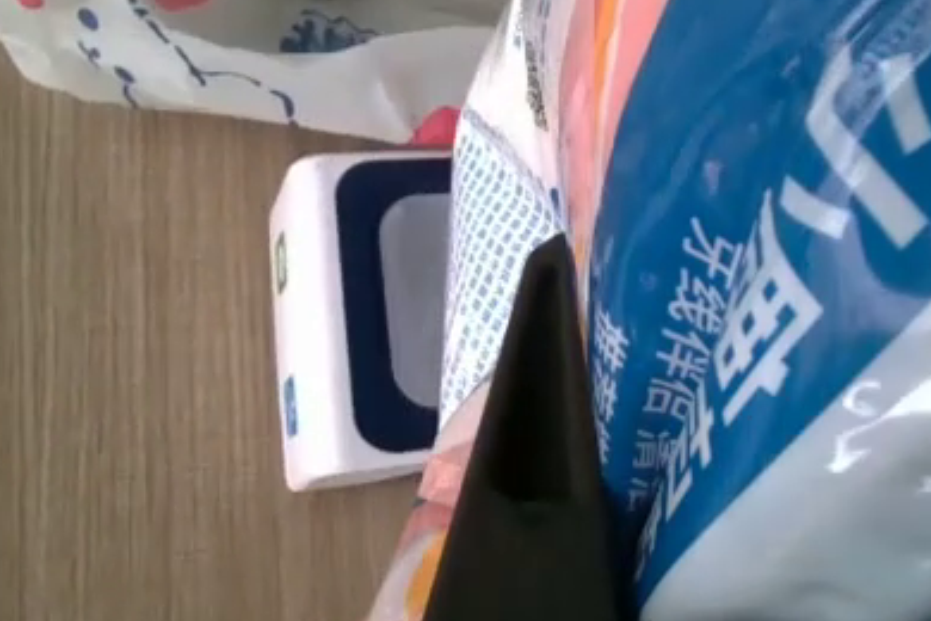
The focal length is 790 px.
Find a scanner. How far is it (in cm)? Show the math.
Pixel: (359, 311)
Opposite edges: (360, 154), (360, 483)
Span in the image = 483 - 154 = 329 px
Actual span ~ 9.2 cm
Distance from the camera = focal length * actual span / span in the image = 790 * 9.2 / 329 = 22.1 cm
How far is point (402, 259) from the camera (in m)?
0.22
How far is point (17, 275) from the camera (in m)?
0.24
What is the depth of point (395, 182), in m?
0.23
